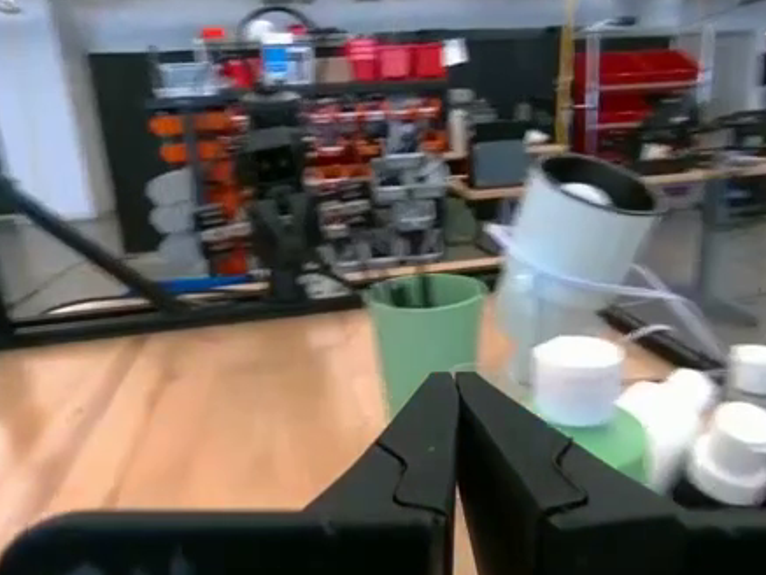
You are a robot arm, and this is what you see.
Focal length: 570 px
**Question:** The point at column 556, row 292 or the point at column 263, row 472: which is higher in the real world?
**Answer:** The point at column 556, row 292.

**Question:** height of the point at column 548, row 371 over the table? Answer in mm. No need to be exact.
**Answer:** 167 millimeters.

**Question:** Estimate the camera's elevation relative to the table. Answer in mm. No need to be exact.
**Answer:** 251 millimeters.

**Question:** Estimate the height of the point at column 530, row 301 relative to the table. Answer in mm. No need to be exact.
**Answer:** 94 millimeters.

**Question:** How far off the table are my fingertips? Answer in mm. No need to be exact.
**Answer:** 198 millimeters.

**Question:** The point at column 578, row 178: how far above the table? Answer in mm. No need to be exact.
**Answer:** 187 millimeters.

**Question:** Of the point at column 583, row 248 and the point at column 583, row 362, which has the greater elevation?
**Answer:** The point at column 583, row 362.

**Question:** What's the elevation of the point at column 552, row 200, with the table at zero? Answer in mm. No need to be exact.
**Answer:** 177 millimeters.

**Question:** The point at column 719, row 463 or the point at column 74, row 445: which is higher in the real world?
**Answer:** The point at column 719, row 463.

